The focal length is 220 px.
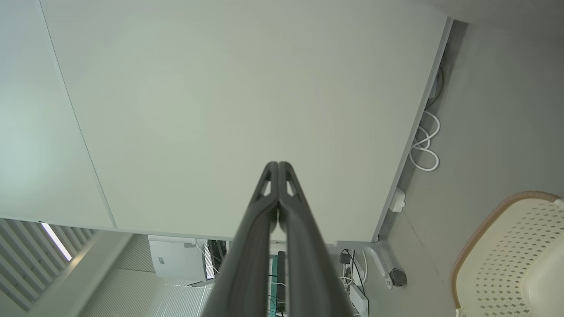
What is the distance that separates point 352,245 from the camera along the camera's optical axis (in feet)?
3.255

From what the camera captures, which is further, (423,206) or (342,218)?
(342,218)

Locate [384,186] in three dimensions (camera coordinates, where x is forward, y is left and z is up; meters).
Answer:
(0.842, -0.410, -0.117)

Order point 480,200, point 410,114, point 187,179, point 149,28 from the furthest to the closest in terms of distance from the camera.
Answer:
point 187,179, point 410,114, point 149,28, point 480,200

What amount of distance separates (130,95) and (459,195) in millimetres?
1056

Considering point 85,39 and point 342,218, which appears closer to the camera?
point 85,39

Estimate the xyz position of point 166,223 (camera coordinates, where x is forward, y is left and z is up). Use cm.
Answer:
(95.8, 50.8, -29.7)

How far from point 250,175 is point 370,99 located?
50.2cm

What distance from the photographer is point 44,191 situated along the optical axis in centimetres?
88.1

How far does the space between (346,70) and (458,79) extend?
0.341 m

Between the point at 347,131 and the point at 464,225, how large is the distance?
428 millimetres

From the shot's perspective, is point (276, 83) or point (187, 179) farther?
point (187, 179)

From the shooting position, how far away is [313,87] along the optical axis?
671 mm

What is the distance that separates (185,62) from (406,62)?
660 millimetres

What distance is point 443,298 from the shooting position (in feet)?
2.083

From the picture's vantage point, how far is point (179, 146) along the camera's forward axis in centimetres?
77.7

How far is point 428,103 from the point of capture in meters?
0.748

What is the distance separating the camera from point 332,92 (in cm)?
67.6

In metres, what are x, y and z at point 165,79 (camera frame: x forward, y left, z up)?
(0.663, 0.355, 0.242)

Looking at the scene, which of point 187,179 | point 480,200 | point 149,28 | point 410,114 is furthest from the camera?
point 187,179

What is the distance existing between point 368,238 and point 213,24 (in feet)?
3.370

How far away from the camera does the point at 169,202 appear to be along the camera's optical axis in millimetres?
901

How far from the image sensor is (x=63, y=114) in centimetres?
71.2
